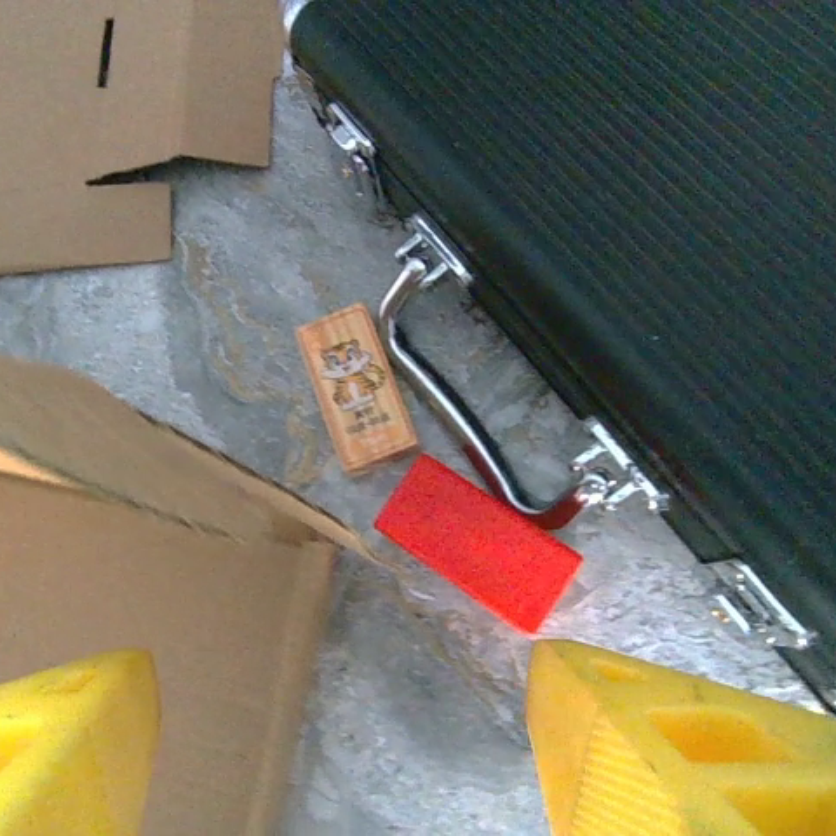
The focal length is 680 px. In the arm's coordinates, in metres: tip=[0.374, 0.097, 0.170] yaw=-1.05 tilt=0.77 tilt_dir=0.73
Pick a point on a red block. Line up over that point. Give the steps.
Red block: pixel (478, 540)
Spot straight below the gripper: (429, 648)
Error right in the picture ≈ 0.019 m
Error up in the picture ≈ 0.033 m
Picture right, in the arm's axes = (cos(yaw), sin(yaw)) = (cos(-1.05), sin(-1.05)) = (0.498, -0.867)
Picture up, in the arm's axes = (-sin(yaw), cos(yaw)) = (0.867, 0.498)
Move = error right × picture right + error up × picture up = 0.019 × (0.498, -0.867) + 0.033 × (0.867, 0.498) = (0.038, 0.000) m
New position = tip + move = (0.374, 0.097) + (0.038, 0.000) = (0.412, 0.097) m
Length of the move = √(0.038² + 0.000²) = 0.038 m
Lined up before moving (within 0.02 m)? 0.038 ≥ 0.02, so no
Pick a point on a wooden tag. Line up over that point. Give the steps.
Wooden tag: pixel (356, 387)
Spot straight below the gripper: (429, 648)
Error right in the picture ≈ -0.020 m
Error up in the picture ≈ 0.091 m
Picture right, in the arm's axes = (cos(yaw), sin(yaw)) = (cos(-1.05), sin(-1.05)) = (0.498, -0.867)
Picture up, in the arm's axes = (-sin(yaw), cos(yaw)) = (0.867, 0.498)
Move = error right × picture right + error up × picture up = -0.020 × (0.498, -0.867) + 0.091 × (0.867, 0.498) = (0.069, 0.063) m
New position = tip + move = (0.374, 0.097) + (0.069, 0.063) = (0.443, 0.160) m
Length of the move = √(0.069² + 0.063²) = 0.093 m
Lined up before moving (within 0.02 m)? 0.093 ≥ 0.02, so no
